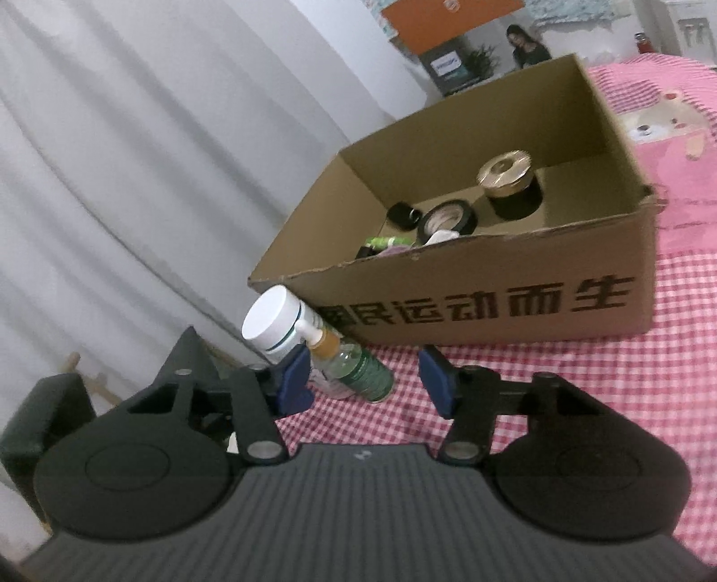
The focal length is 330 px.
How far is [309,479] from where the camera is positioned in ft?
0.161

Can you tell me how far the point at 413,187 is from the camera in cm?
42.1

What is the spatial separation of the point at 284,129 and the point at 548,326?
1425 millimetres

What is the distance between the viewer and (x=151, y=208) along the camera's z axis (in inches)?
39.15

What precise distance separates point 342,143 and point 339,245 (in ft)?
4.297

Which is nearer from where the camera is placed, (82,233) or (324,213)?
(324,213)

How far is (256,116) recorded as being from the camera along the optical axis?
4.129 feet

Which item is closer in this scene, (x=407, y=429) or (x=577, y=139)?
(x=407, y=429)

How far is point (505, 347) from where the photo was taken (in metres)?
0.231

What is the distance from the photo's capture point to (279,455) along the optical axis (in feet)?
0.185

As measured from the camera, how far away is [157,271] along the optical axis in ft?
3.270

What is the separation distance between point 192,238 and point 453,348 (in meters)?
1.113

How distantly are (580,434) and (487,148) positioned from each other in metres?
0.343

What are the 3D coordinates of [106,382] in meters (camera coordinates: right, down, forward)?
(-0.872, 0.354, 0.847)

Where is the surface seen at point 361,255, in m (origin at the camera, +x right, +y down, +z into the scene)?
(-0.003, -0.026, 0.399)

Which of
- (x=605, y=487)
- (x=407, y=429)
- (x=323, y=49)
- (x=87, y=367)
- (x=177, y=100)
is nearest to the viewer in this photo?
(x=605, y=487)

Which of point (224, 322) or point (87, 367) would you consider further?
point (224, 322)

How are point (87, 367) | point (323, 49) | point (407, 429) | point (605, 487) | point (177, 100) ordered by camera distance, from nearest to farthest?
point (605, 487), point (407, 429), point (87, 367), point (177, 100), point (323, 49)

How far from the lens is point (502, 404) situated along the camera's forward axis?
0.086 meters

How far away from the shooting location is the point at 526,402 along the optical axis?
0.082 meters

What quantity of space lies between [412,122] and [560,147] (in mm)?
167

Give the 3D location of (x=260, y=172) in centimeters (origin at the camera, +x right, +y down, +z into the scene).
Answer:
(-42.7, -43.3, 129.3)

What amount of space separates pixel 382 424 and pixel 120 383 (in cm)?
108.6
